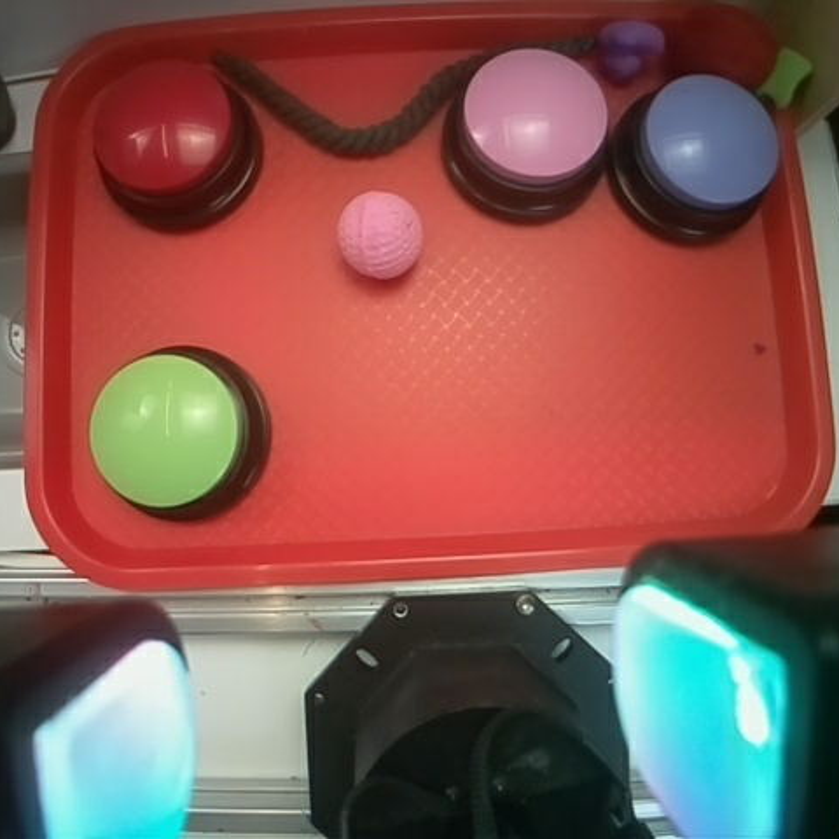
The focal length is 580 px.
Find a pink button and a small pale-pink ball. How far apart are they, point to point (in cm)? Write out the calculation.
Pink button: pixel (532, 117), depth ~ 26.8 cm
Small pale-pink ball: pixel (380, 233), depth ~ 27.2 cm
Difference across the image ~ 9.1 cm
Depth difference = 27.2 - 26.8 = 0.4 cm
Distance = sqrt(difference across the image**2 + depth difference**2) = sqrt(9.1**2 + 0.4**2) = 9.1 cm
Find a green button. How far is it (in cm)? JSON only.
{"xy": [166, 430], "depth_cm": 26.0}
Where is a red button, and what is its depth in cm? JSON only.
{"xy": [166, 131], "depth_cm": 26.9}
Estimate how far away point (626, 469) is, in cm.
29.2
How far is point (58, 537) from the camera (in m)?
0.278
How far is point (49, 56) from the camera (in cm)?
30.3
